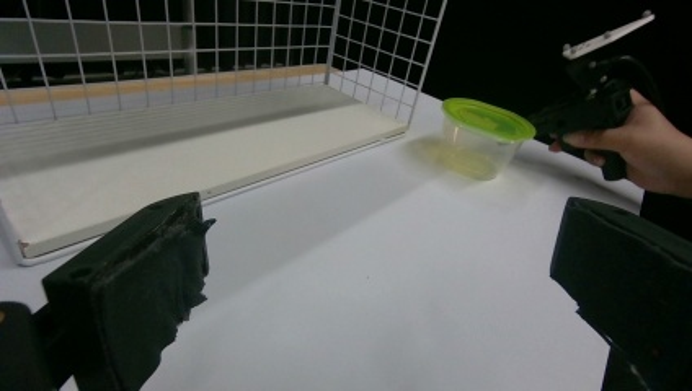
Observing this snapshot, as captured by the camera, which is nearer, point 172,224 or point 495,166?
point 172,224

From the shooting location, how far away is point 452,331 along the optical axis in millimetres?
216

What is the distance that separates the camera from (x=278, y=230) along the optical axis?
0.861ft

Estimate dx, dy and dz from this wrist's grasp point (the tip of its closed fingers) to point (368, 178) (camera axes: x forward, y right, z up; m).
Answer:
(0.240, 0.013, 0.023)

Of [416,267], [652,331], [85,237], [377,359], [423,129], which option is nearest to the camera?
[652,331]

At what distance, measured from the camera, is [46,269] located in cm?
19.7

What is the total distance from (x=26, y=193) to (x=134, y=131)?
10.5 cm

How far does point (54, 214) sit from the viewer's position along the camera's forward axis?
0.213 m

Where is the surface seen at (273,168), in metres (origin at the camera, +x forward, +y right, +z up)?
(0.308, -0.062, 0.023)

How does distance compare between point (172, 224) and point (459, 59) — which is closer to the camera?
point (172, 224)

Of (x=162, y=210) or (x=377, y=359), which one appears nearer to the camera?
(x=162, y=210)

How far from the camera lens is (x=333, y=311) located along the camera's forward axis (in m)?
0.211

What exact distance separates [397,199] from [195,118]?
0.710 ft

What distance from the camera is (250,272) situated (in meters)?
0.224

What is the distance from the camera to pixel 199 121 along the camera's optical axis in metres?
0.351

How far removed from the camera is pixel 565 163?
19.39 inches

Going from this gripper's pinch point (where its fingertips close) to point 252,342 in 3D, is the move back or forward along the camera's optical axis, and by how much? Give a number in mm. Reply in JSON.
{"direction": "forward", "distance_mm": 72}

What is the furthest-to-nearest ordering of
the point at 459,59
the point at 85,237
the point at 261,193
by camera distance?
the point at 459,59 > the point at 261,193 > the point at 85,237

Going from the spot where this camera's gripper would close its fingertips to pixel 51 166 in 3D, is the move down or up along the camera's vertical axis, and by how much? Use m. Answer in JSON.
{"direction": "up", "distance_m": 0.026}

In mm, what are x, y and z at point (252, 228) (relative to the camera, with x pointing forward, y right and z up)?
(258, -67, -25)

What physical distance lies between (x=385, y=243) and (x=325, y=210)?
5.8 cm

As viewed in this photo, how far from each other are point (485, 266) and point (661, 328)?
0.722 ft

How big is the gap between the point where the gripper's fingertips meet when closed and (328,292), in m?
0.125

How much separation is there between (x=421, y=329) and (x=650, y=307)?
0.160m

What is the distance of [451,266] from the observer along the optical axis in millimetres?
266

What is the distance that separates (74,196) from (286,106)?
24.7 cm

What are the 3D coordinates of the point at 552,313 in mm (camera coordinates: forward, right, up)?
(244, 145, -83)
